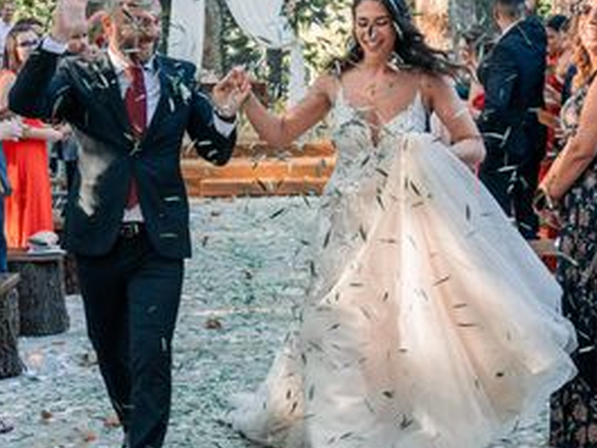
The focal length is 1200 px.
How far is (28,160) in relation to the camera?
9757 millimetres

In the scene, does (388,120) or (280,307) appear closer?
(388,120)

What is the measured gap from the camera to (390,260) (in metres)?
5.30

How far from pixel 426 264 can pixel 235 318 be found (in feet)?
12.9

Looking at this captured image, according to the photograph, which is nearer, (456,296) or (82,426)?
(456,296)

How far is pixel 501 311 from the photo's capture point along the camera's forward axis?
206 inches

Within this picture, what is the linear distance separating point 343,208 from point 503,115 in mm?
4758

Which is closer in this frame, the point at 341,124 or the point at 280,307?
the point at 341,124

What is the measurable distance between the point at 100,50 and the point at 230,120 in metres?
0.63

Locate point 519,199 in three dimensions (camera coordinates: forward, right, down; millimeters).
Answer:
(10789, 1935, -221)

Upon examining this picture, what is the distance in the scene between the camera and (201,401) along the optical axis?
684cm

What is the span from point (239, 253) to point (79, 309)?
273 cm

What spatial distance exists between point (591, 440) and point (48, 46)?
10.2 ft

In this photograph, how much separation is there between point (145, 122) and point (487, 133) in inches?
212

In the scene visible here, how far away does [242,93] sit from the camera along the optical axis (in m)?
5.09

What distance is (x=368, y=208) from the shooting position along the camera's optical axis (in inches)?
211

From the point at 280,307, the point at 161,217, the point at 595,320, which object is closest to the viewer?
the point at 161,217

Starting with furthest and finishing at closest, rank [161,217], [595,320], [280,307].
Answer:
[280,307], [595,320], [161,217]

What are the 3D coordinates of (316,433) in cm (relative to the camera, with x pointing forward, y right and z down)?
(503, 7, 87)

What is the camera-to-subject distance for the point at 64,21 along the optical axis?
15.6 feet

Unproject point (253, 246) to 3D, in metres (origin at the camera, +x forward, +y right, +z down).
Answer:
(12.33, -0.47, 0.23)

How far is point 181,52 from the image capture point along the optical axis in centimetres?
1708

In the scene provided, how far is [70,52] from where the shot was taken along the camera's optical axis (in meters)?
4.91
